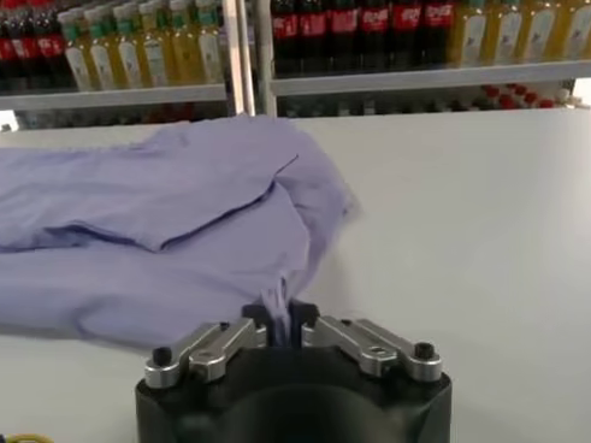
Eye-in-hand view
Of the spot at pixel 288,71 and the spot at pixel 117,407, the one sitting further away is the spot at pixel 288,71.
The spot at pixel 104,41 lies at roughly one thousand ten millimetres from the camera.
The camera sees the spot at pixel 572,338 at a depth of two hundred twenty-two millimetres.
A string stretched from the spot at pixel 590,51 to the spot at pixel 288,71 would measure six hundred ninety-seven millimetres.
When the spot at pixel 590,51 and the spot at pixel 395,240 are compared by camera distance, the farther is the spot at pixel 590,51.
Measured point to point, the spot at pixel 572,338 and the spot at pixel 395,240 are one hundred twenty millimetres apart.
